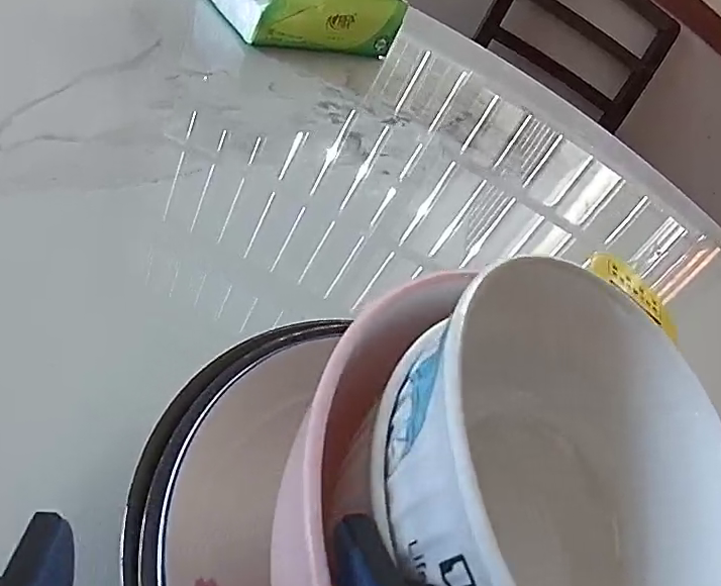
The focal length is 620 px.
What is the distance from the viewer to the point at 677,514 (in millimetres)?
155

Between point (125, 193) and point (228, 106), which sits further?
point (228, 106)

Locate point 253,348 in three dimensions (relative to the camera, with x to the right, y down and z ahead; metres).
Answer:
(-0.036, 0.019, 0.209)

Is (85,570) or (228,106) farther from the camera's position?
(228,106)

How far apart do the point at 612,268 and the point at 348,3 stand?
28.2 cm

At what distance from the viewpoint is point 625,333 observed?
162mm

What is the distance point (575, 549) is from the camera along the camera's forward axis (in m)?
0.157

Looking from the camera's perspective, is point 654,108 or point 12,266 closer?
point 12,266

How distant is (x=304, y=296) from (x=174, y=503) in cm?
14.5

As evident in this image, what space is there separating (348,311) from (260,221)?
0.209 ft

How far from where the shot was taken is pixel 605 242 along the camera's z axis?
1.586 ft

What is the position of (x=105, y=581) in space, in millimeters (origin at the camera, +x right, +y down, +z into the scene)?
(-79, 93, 171)

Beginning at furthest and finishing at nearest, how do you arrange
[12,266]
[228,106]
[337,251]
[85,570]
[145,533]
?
[228,106] → [337,251] → [12,266] → [85,570] → [145,533]

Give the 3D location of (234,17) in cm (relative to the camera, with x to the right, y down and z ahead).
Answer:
(-8.4, -21.1, 43.2)

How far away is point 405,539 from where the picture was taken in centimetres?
10.1

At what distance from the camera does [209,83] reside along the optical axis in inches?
14.78

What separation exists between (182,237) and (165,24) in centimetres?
22.1

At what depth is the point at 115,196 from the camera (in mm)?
277

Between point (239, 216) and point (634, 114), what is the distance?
1.162m

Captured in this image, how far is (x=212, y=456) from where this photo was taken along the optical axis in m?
0.174

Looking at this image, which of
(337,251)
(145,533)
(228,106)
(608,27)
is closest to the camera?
(145,533)

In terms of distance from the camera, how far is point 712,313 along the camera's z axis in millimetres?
528
